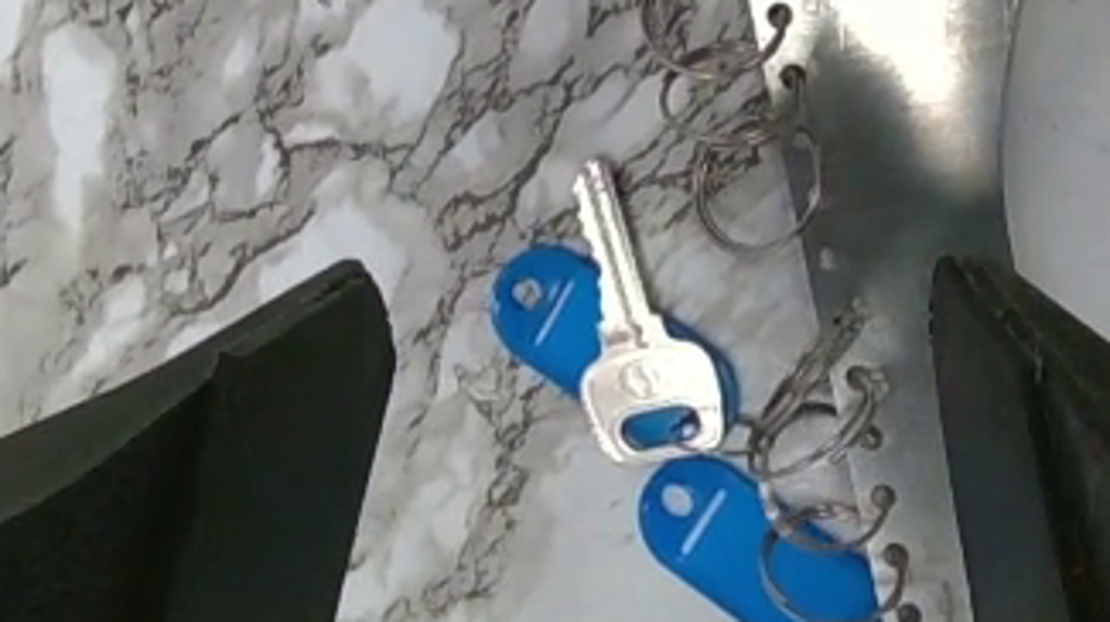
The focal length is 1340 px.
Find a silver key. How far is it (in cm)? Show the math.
Location: (647, 370)
Edge pixels: (606, 166), (664, 458)
Size in the image = √((664 - 606)² + (458 - 166)²) = 298 px
True size ≈ 5.1 cm
Depth = focal length × true size / size in the image = 1340 × 5.1 / 298 = 22.9 cm
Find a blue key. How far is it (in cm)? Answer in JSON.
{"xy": [705, 524], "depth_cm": 23.1}
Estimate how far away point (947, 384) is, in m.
0.144
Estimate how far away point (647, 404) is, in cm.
23.0
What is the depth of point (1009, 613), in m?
0.116
